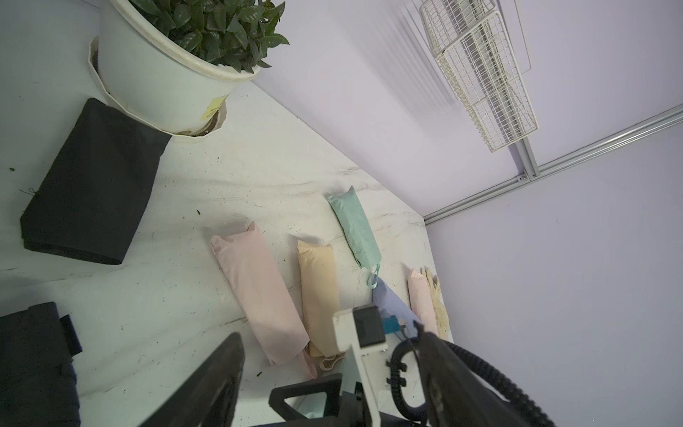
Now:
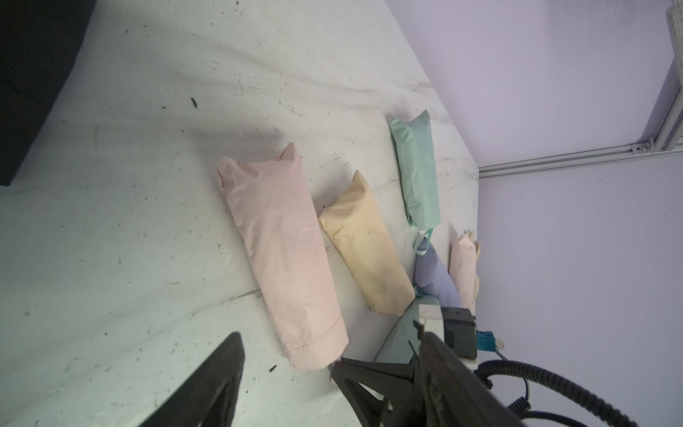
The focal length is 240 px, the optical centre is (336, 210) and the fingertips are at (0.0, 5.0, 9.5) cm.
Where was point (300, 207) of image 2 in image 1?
[263, 257]
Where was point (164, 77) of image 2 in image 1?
[183, 203]
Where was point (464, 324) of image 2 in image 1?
[370, 311]
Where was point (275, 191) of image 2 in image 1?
[244, 248]
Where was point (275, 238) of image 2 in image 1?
[247, 276]
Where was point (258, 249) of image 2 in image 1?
[238, 284]
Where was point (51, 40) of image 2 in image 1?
[140, 199]
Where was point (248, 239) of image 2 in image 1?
[231, 279]
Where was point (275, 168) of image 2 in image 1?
[243, 236]
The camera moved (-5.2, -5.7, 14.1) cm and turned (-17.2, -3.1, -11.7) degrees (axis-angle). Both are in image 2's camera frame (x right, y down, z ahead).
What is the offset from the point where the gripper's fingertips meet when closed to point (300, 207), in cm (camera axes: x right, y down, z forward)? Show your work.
Match in image 1: (263, 257)
Lens distortion: small, but non-square pixels can throw off triangulation
Depth by eye ~ 19.1 cm
Right of the camera = (x - centre x) * depth / focal length = (300 - 336) * 19.1 / 240 = -2.9 cm
Down from the camera = (y - centre y) * depth / focal length = (207 - 210) * 19.1 / 240 = -0.2 cm
From the fingertips = (right, down, depth) - fingertips = (-2.9, -0.2, 19.1) - (0.0, 5.0, 9.5) = (-2.9, -5.2, 9.6) cm
Between the fingers? no
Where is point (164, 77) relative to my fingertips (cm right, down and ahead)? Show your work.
Match in image 1: (183, 203)
Lens distortion: small
With the camera's turn undone = (183, 203) rotated by (17.2, 3.1, 11.7) degrees = (202, 98)
Parallax in x = 202 - 164 = 38 px
Pixels from centre = 202 - 336 = -134 px
Depth = (focal length * move right - pixels from centre * move ahead) / parallax = (240 * (-5.2) - (-134) * 14.1) / 38 = (-1248 - (-1889.4)) / 38 = 641.4 / 38 = 16.9 cm
Right of the camera ~ -12.1 cm
Down from the camera ~ -8.8 cm
From the fingertips = (right, down, depth) - fingertips = (-12.1, -8.8, 16.9) - (0.0, 5.0, 9.5) = (-12.1, -13.8, 7.4) cm
Between the fingers? no
